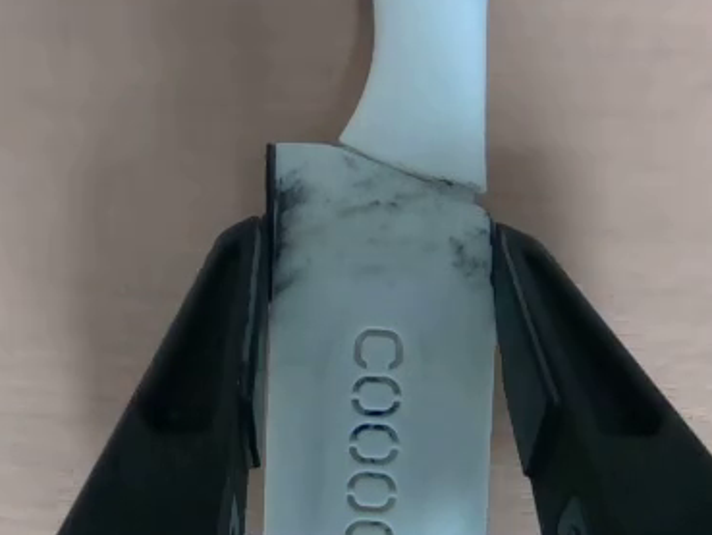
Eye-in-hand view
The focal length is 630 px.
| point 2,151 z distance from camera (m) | 0.143 |
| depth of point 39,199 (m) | 0.144 |
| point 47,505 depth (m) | 0.142 |
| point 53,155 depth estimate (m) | 0.144 |
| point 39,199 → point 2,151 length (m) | 0.014 |
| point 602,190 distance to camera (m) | 0.141 |
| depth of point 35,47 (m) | 0.142 |
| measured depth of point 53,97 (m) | 0.143 |
